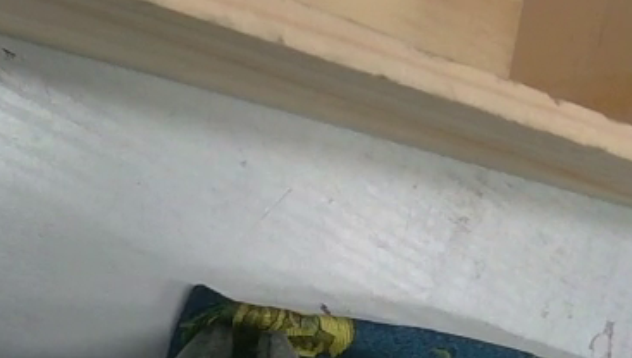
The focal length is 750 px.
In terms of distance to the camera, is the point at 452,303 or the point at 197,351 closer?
the point at 197,351

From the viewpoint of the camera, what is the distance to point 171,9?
0.093 meters

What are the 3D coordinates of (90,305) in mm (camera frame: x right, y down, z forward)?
(-43, 24, 137)

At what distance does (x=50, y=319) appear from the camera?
133 millimetres

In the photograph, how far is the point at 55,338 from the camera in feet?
0.440

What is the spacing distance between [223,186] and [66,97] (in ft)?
0.117

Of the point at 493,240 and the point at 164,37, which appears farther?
the point at 493,240

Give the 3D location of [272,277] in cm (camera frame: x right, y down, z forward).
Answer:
(-0.9, 2.1, 16.0)

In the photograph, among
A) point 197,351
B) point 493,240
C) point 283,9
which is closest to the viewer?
point 283,9

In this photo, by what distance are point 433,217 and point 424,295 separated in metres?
0.019

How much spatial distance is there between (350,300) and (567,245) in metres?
0.075

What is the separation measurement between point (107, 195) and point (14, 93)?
2.4 centimetres

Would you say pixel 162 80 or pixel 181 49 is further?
pixel 162 80

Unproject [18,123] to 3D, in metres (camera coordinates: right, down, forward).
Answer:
(-0.052, -0.010, 0.129)

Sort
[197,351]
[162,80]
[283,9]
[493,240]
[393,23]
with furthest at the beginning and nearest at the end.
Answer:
[493,240], [393,23], [162,80], [197,351], [283,9]

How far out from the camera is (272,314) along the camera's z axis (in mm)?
156

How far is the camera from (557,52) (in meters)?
0.179

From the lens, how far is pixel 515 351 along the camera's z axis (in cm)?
19.5

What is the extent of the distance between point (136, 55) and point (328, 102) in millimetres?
35

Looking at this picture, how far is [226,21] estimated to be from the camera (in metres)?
0.097

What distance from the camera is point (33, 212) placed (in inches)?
5.17

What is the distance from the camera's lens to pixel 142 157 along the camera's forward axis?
0.467 ft

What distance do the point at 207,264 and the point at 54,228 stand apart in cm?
3.2
